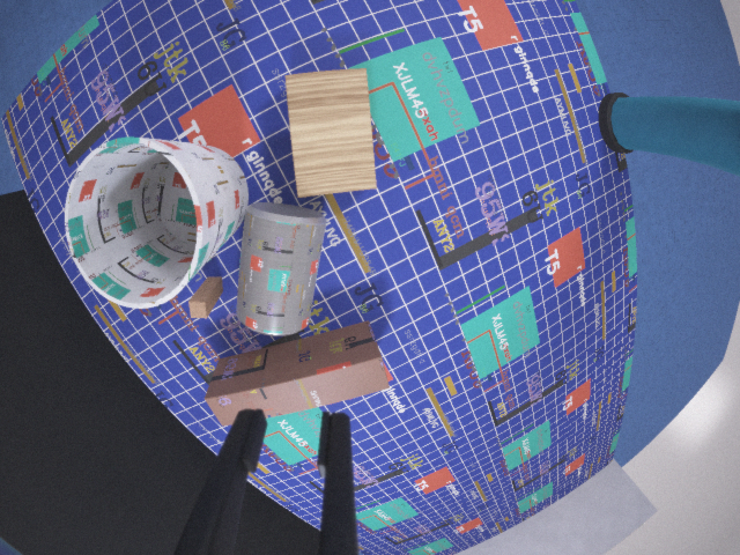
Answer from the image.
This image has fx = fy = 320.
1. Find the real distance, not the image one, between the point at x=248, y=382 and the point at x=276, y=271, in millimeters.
approx. 131 millimetres
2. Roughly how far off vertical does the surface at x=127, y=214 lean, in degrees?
approx. 0 degrees
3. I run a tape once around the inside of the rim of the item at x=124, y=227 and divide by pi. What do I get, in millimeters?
approx. 102 millimetres
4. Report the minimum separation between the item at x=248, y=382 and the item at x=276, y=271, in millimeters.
approx. 37 millimetres
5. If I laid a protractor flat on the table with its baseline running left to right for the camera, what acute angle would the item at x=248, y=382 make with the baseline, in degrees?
approx. 13 degrees
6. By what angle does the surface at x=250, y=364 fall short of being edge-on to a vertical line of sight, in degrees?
approx. 0 degrees
